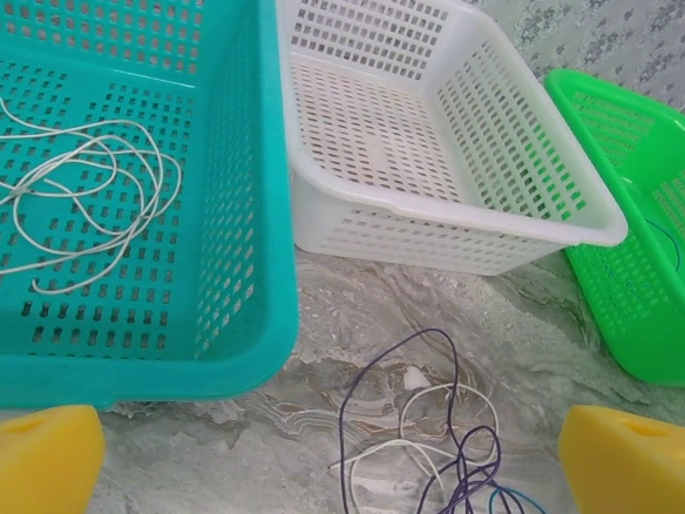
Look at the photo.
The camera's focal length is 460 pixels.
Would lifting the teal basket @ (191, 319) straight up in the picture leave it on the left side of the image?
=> yes
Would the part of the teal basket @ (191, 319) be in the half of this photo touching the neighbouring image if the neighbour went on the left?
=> yes
